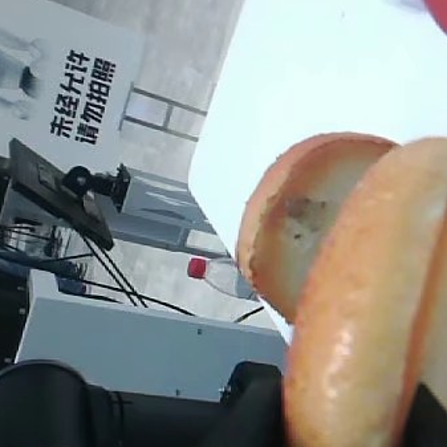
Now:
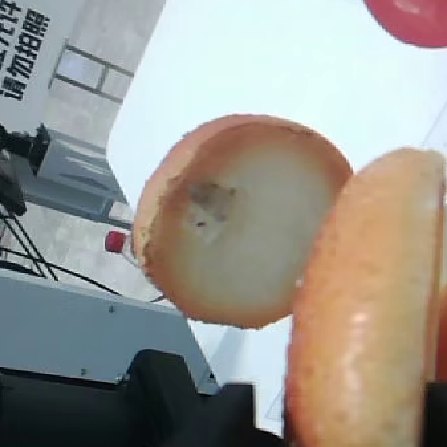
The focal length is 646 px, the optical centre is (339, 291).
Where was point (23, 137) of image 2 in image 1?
[105, 177]
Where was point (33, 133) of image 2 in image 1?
[114, 173]
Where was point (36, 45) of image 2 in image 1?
[105, 91]
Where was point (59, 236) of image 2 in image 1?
[136, 269]
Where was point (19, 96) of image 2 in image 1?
[93, 140]
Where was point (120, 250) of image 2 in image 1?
[202, 275]
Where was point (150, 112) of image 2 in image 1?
[227, 141]
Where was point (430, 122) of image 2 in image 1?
out of view
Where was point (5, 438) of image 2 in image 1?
out of view
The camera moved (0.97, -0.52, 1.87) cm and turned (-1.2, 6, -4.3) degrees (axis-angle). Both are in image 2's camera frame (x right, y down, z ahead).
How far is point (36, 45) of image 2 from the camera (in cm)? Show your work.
In image 1: (105, 91)
Lens distortion: small
Without the rotation = (105, 91) rotated by (1.2, -6, 4.3) degrees = (41, 46)
Shift in x = 41 - 36 = 5 px, too small to triangulate
Estimated depth ≈ 272.5 cm
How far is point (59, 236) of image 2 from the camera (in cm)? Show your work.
In image 1: (136, 269)
Lens distortion: small
Without the rotation = (136, 269) rotated by (1.2, -6, 4.3) degrees = (61, 236)
Shift in x = 61 - 59 = 2 px, too small to triangulate
Estimated depth ≈ 386.4 cm
